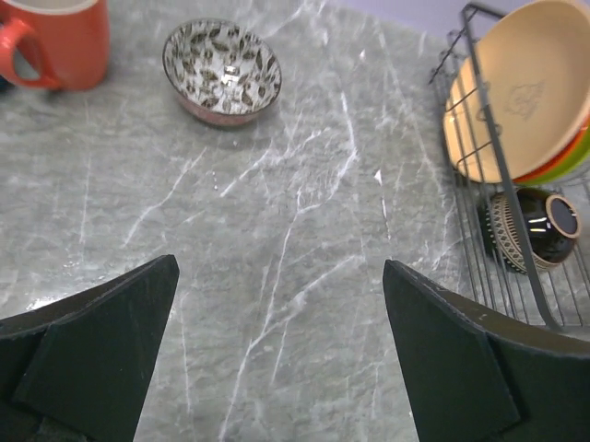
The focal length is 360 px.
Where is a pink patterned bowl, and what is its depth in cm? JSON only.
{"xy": [222, 69], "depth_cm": 40.2}
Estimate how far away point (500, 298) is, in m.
0.445
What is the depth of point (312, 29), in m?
0.500
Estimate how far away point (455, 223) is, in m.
0.464
